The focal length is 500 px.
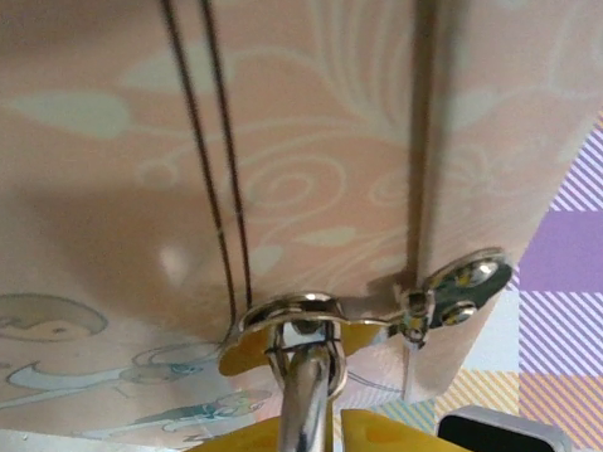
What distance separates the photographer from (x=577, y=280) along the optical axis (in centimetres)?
51.8

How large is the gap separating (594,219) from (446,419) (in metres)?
0.438

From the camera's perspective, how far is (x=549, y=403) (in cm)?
50.9

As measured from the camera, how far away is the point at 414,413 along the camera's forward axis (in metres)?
0.535

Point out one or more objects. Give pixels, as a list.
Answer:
- hasp (293,319)
- pink tin (293,137)

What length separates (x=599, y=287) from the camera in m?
0.513

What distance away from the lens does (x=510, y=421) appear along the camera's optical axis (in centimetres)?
17.4

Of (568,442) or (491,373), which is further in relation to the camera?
(491,373)

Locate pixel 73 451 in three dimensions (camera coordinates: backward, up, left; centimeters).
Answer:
(-18.4, -8.6, 8.7)

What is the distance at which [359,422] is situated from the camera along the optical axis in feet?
0.266

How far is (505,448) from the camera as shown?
6.56 inches

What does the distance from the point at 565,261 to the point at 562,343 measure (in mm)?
88

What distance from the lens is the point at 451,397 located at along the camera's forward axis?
529 mm

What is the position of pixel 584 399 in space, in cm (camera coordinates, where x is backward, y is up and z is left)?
(-50.3, -18.3, -29.9)

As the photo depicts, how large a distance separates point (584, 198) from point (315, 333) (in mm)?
551

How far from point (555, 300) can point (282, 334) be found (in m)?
0.532

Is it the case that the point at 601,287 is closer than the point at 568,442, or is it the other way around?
the point at 568,442
